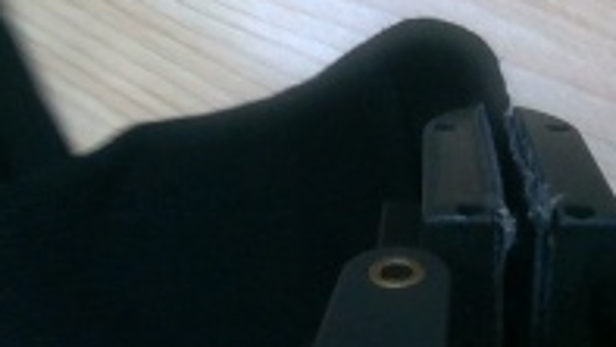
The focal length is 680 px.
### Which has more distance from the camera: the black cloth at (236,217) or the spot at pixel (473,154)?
The black cloth at (236,217)

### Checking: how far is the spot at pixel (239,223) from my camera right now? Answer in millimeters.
165 mm

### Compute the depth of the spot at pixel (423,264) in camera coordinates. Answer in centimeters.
7.3 cm

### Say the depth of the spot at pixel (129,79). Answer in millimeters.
193 mm

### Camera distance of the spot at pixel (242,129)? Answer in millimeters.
172 mm

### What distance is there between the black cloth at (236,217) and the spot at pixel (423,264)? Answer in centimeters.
9.7 cm

